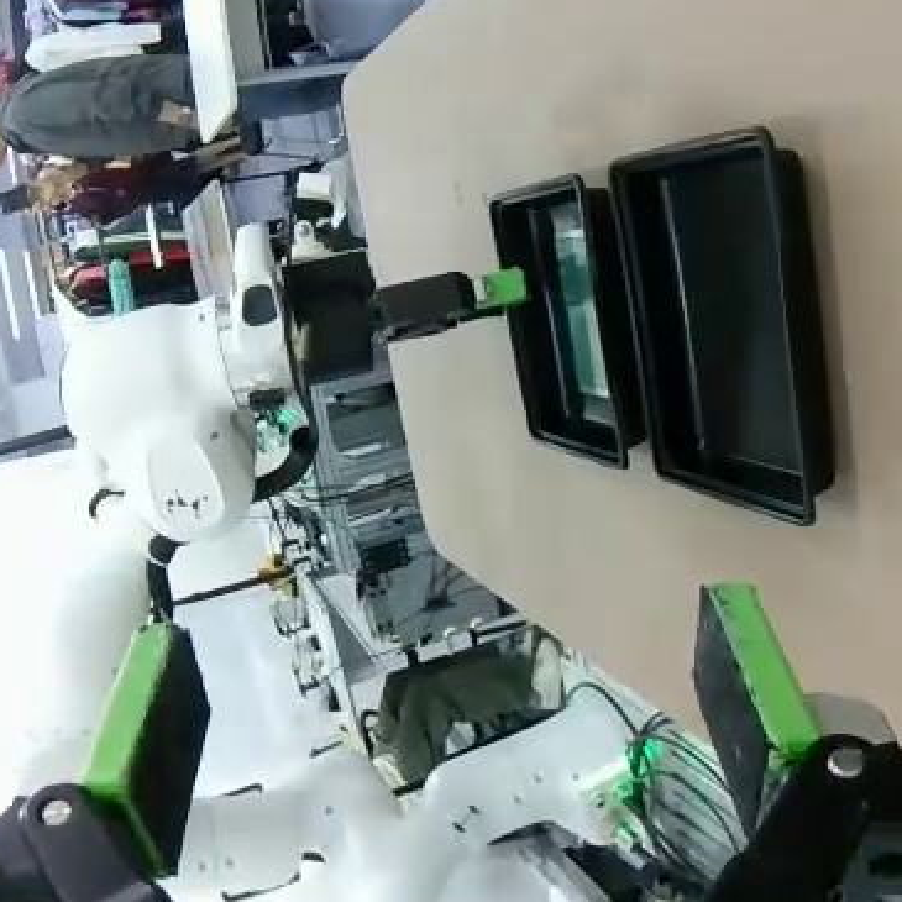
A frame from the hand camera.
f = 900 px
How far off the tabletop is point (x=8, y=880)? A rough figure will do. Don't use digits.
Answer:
thirty-four centimetres
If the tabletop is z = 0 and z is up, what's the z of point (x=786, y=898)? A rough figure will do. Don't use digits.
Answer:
twenty-six centimetres
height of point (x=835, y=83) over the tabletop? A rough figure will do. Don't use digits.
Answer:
zero centimetres
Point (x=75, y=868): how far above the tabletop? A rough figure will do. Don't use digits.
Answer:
thirty-three centimetres
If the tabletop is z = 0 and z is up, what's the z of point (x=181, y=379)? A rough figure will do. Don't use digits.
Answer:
twenty-seven centimetres
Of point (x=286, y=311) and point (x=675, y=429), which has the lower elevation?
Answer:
point (x=675, y=429)
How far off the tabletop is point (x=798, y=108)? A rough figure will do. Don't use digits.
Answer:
zero centimetres
